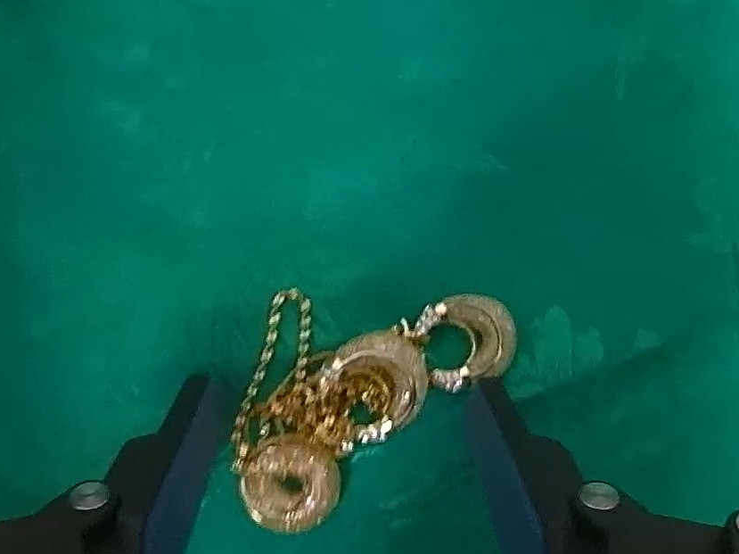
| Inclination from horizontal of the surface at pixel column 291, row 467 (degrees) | 11 |
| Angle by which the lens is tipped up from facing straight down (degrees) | 17 |
